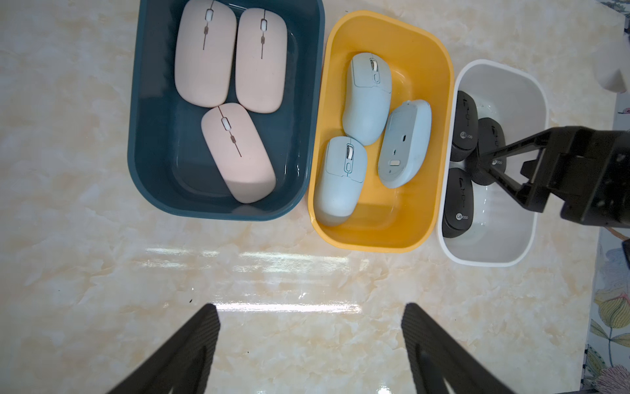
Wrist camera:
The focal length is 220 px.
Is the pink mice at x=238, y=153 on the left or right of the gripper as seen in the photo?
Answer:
left
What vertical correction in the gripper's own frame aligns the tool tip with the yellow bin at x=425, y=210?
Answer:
down 2.2 inches
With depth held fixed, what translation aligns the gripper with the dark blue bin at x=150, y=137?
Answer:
left 6.2 inches and up 1.5 inches
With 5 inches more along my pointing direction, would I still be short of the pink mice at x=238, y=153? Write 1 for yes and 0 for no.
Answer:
1
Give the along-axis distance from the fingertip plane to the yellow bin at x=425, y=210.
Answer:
~7.0 inches
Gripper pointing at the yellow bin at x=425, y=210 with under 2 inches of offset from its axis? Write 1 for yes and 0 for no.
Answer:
0
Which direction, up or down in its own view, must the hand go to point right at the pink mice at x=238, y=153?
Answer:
up
